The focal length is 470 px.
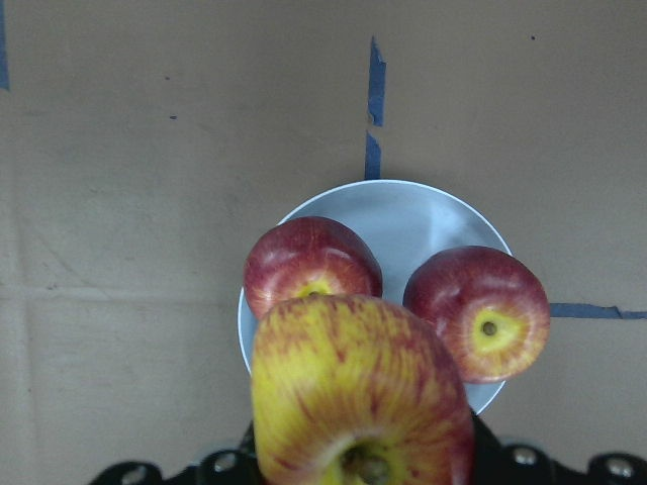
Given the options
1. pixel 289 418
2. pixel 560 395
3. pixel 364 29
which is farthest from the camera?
pixel 560 395

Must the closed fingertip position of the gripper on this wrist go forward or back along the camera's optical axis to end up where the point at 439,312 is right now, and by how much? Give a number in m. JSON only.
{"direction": "forward", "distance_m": 0.083}

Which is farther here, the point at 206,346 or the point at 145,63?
the point at 206,346

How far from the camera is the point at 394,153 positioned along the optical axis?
0.971 feet

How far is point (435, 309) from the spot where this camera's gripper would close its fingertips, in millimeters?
98

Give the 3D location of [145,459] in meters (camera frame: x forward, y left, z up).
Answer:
(0.336, 0.133, -0.159)

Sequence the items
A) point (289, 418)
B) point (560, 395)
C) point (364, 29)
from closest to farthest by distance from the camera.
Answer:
point (289, 418)
point (364, 29)
point (560, 395)

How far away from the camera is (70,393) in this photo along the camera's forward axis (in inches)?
12.87

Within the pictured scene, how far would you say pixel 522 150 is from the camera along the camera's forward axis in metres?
0.296

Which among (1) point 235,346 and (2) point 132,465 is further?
(1) point 235,346

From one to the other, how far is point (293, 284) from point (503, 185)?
154 millimetres

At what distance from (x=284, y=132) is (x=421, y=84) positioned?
0.090 metres

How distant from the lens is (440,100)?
0.953ft

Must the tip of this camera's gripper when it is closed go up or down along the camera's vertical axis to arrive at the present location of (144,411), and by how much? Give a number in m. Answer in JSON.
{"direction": "down", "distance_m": 0.062}

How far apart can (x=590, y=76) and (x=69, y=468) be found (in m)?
0.444

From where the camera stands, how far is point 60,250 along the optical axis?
30.8 centimetres

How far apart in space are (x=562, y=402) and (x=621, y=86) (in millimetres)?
215

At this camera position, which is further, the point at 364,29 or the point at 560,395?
the point at 560,395

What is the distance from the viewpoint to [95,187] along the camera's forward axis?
11.82 inches

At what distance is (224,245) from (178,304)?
53mm

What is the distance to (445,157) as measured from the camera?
29.7 centimetres

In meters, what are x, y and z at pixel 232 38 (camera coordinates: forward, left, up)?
(0.284, 0.059, 0.122)

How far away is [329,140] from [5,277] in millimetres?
234

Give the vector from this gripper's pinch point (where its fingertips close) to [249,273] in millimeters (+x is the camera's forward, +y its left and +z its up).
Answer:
(90, 54, 42)

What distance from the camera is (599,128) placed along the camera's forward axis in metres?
0.294

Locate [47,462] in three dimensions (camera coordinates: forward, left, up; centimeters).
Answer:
(33.7, 20.5, -16.2)

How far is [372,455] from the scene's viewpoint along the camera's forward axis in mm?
102
